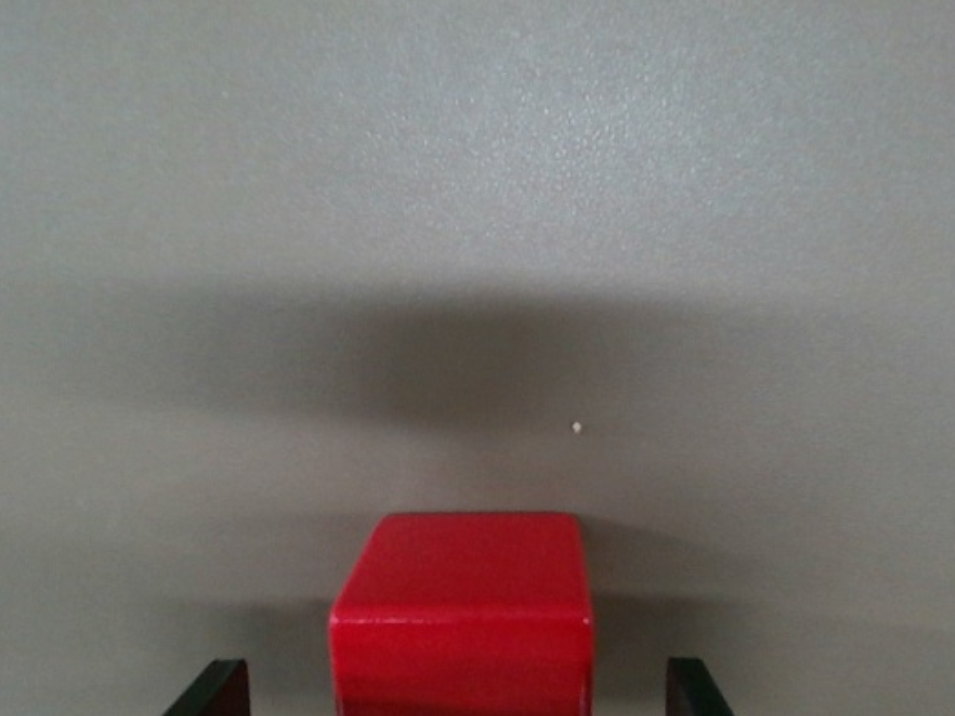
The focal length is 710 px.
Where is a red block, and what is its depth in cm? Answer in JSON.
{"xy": [463, 638], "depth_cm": 13.1}
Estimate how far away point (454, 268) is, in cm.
16.3
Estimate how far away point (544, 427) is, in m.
0.171
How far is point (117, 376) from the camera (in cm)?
17.1
